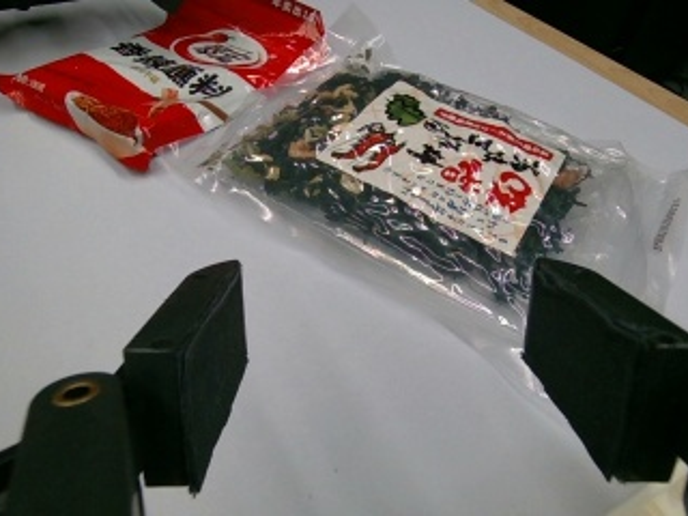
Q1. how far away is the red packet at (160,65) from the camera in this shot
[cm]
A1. I'd say 35.3 cm.

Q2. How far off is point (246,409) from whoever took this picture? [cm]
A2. The camera is 19.5 cm from point (246,409).

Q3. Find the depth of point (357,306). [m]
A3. Somewhere near 0.231 m.

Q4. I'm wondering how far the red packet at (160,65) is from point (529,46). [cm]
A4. 31.7 cm

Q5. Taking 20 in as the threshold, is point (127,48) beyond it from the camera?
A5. no

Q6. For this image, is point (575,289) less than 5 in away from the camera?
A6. yes

